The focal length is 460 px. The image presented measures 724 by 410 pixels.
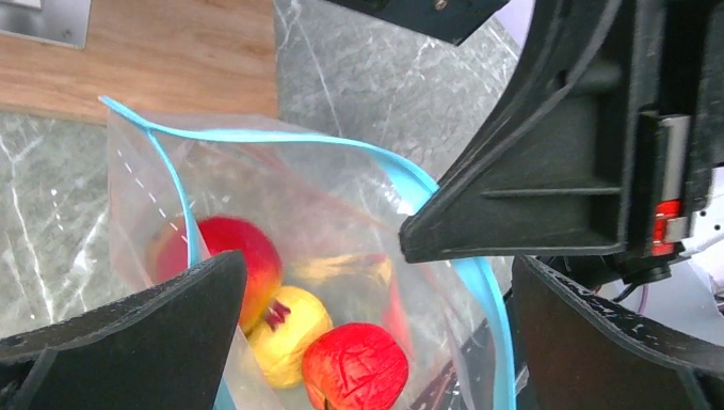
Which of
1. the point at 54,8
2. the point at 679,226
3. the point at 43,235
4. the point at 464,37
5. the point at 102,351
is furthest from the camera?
the point at 54,8

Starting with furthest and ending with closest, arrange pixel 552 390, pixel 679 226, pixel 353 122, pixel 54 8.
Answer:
pixel 353 122 > pixel 54 8 > pixel 679 226 > pixel 552 390

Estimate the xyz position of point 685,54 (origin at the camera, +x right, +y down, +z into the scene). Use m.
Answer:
(0.104, -0.048, 0.139)

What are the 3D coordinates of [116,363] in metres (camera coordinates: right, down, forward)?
(-0.044, 0.028, 0.085)

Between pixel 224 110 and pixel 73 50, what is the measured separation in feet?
0.42

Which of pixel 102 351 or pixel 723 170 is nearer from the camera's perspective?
pixel 102 351

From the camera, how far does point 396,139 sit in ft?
1.82

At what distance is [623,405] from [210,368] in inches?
3.90

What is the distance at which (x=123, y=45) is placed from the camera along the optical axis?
43.3 centimetres

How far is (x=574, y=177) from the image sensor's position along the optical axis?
0.526ft

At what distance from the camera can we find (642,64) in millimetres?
140

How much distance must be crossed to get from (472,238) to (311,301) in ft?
0.59

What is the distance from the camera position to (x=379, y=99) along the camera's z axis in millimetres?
569

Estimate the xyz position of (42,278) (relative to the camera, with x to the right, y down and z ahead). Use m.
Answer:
(-0.227, 0.052, 0.343)

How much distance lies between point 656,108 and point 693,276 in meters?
0.75

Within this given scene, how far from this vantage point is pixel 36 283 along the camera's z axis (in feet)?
1.12

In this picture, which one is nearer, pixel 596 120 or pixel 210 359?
pixel 210 359

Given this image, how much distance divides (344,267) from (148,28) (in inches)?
11.61

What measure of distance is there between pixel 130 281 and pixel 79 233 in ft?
0.17

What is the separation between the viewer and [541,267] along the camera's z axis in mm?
124

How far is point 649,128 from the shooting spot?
0.14 meters

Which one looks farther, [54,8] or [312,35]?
[312,35]

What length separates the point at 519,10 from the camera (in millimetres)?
760
